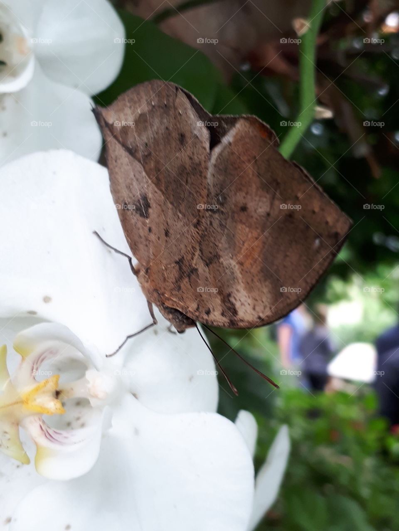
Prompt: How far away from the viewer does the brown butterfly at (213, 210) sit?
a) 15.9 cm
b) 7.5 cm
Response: a

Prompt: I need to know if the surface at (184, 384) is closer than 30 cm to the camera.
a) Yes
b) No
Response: a

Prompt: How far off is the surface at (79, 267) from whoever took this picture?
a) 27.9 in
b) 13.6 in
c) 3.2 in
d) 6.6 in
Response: d

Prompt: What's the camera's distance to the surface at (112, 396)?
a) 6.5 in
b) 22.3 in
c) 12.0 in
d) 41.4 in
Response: a

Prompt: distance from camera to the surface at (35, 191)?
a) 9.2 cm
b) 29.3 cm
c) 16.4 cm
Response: c

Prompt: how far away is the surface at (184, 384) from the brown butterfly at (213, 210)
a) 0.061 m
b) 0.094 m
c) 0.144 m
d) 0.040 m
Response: d

